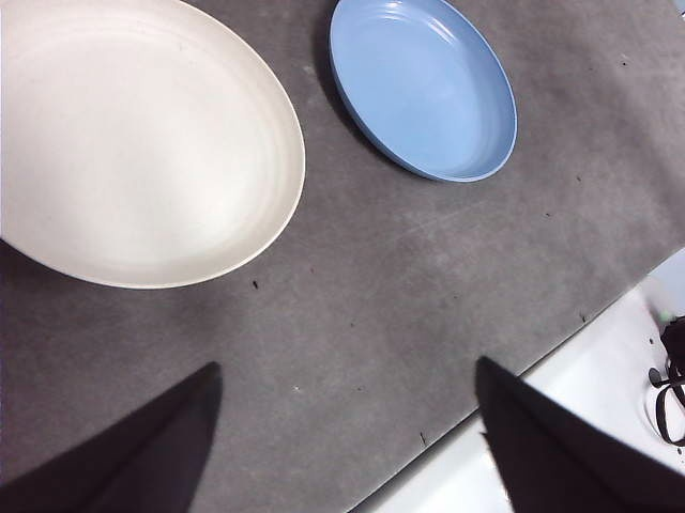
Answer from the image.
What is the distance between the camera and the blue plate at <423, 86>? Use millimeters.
457 mm
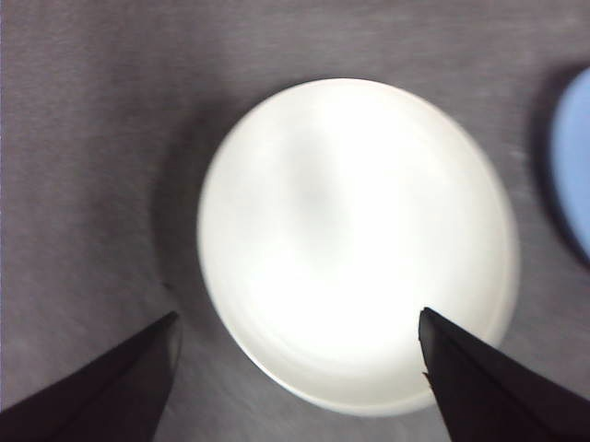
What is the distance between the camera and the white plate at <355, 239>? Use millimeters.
285 mm
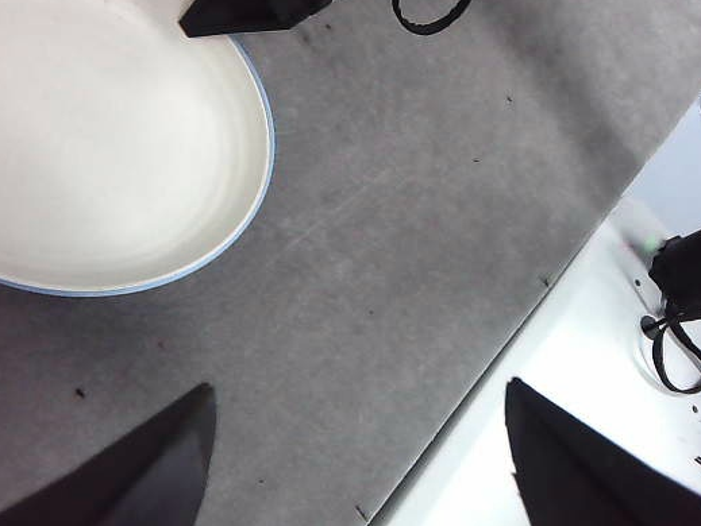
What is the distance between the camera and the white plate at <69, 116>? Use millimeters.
315 mm
